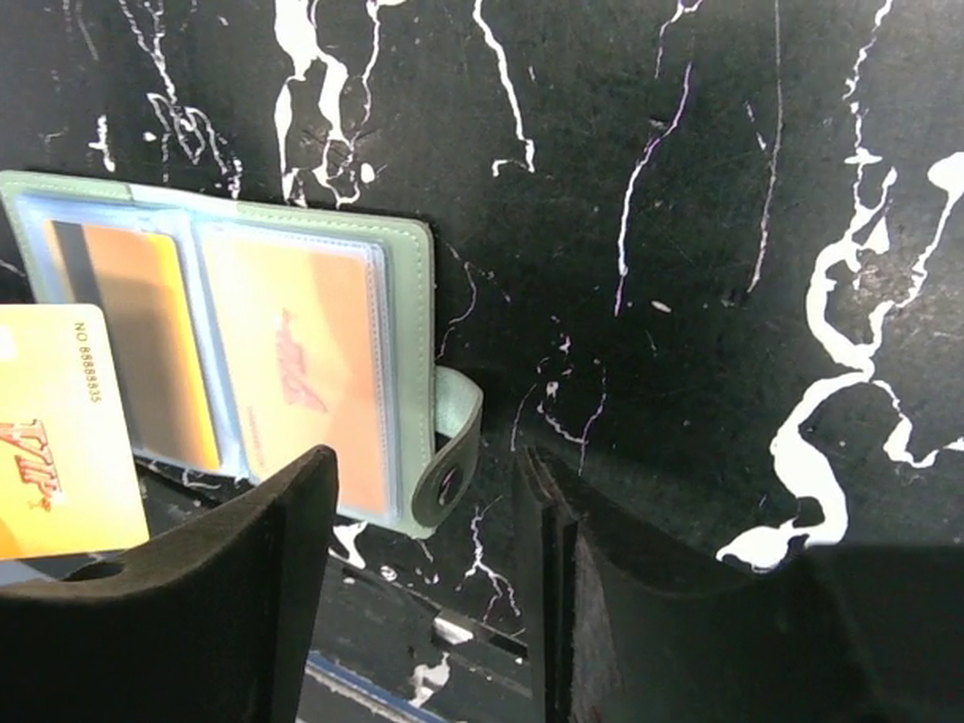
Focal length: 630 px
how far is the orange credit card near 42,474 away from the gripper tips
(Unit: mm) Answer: 119
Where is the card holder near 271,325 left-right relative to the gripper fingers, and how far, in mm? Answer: 45 left
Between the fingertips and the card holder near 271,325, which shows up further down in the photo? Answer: the fingertips
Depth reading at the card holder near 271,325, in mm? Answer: 182
